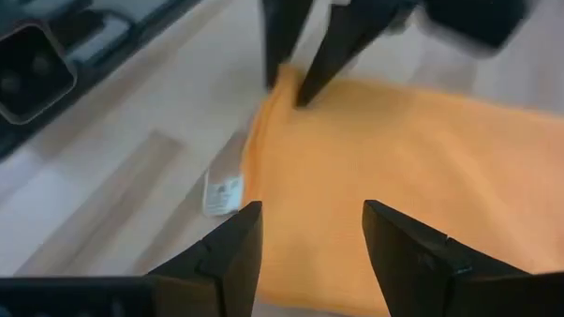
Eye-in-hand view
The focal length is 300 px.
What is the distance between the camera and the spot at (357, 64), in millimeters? From the lens, the spot at (357, 64) is about 229 mm away.
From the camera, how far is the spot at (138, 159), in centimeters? The spot at (138, 159) sits 17 cm from the camera.
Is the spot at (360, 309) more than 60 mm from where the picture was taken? yep
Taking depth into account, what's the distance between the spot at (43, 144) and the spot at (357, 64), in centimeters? The direct distance between the spot at (43, 144) and the spot at (357, 64) works out to 21 cm.
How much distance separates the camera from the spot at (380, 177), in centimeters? Looking through the camera, the spot at (380, 177) is about 18 cm away.
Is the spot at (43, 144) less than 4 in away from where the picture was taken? nope
